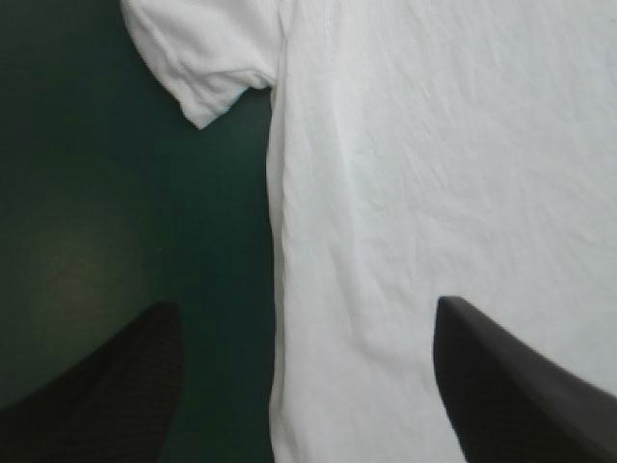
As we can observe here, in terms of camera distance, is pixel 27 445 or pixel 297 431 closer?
pixel 27 445

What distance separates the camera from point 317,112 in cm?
22.8

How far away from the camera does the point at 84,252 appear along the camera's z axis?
0.227 m

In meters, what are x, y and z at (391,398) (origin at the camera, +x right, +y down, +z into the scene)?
(0.043, 0.095, 0.239)

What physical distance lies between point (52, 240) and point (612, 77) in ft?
0.916

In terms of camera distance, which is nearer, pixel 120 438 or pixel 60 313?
pixel 120 438

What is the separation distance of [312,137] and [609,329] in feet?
0.579

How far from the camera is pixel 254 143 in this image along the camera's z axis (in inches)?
9.05

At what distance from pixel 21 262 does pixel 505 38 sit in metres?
0.253

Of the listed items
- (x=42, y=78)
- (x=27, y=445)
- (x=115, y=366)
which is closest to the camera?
(x=27, y=445)

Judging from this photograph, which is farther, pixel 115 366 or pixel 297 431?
pixel 297 431

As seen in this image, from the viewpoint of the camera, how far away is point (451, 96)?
22.9 cm

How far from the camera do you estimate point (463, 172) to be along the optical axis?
0.765 feet

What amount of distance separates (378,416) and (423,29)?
0.189 metres

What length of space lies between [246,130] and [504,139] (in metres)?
0.125

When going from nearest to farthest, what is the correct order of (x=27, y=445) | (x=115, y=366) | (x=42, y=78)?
(x=27, y=445) → (x=115, y=366) → (x=42, y=78)

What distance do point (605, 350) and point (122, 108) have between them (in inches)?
10.38

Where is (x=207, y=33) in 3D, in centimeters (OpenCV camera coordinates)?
(-4.5, -8.1, 22.3)

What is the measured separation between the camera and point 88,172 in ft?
0.739

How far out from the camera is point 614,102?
23.4 cm

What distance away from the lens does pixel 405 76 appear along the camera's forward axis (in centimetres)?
22.9

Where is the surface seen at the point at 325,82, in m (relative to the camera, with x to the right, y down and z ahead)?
(0.010, -0.060, 0.227)

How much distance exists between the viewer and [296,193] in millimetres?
231
